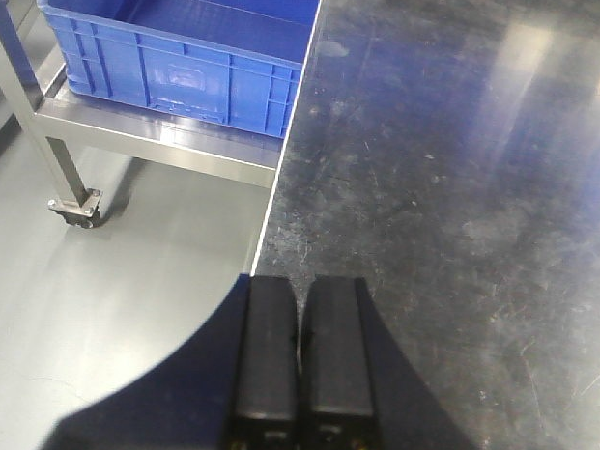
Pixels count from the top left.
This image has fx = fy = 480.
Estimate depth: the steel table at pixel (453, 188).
~30.7 centimetres

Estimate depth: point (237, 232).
~125.5 centimetres

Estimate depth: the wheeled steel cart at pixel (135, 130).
~80.0 centimetres

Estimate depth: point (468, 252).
~28.5 centimetres

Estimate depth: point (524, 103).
~36.1 centimetres

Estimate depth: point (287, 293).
~11.2 centimetres

